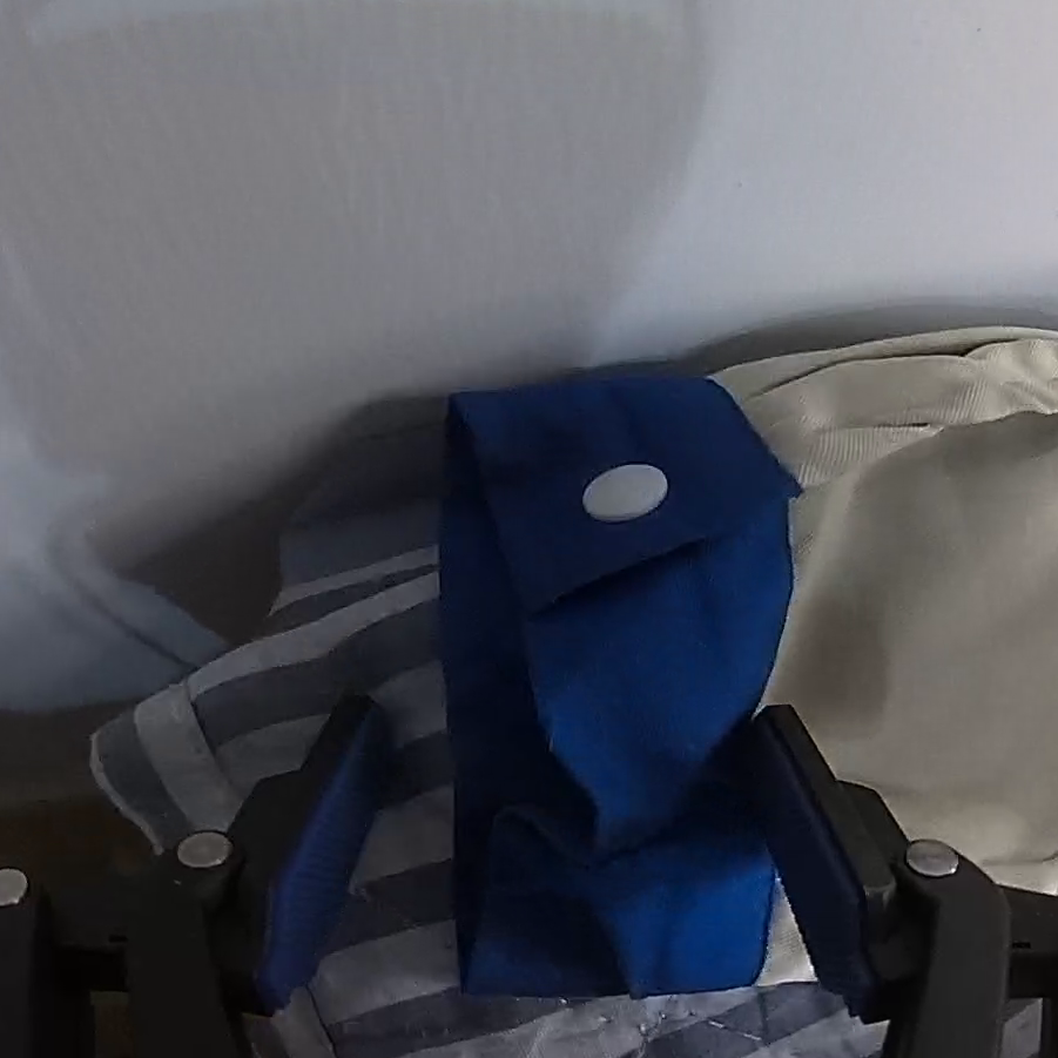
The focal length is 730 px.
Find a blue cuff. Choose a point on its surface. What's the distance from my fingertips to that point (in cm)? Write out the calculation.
Where the fingertips would meet: pixel (555, 712), depth ≈ 12.9 cm
Blue cuff: pixel (614, 648), depth ≈ 10.3 cm
Ahead = object depth - fingertip depth = 10.3 - 12.9 = -2.6 cm
Right of the fingertips ≈ 0.8 cm
Down from the fingertips ≈ -1.7 cm
Distance = √(ahead² + right² + down²) = √((-2.6)² + 0.8² + (-1.7)²) = 3.2 cm
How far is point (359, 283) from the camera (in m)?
0.121
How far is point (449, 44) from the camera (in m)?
0.090
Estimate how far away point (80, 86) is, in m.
0.073
